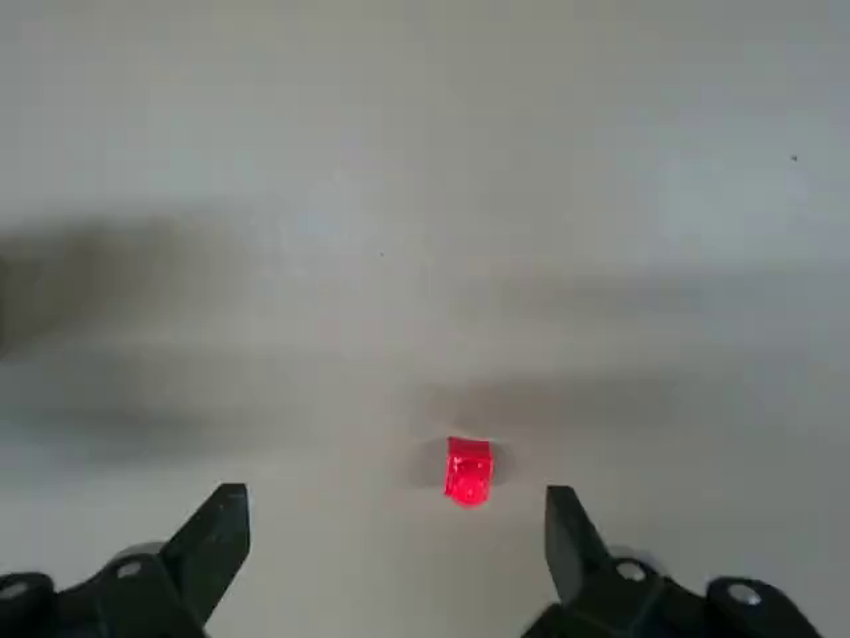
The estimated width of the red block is 3 cm.
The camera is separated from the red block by 36 cm.
